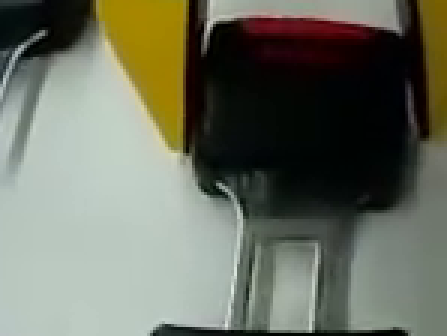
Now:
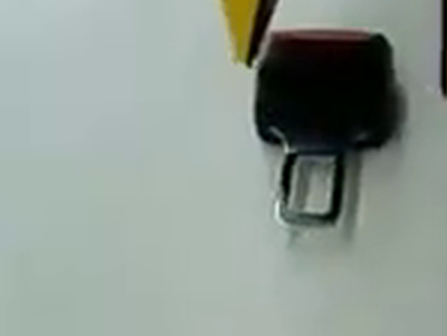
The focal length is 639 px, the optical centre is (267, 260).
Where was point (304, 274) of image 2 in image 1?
out of view
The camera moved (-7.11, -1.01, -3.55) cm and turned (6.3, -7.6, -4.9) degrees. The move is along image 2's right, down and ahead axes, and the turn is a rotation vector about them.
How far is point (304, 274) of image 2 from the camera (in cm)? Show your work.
In image 1: out of view, so can't triangulate
Depth by eye ~ 20.7 cm
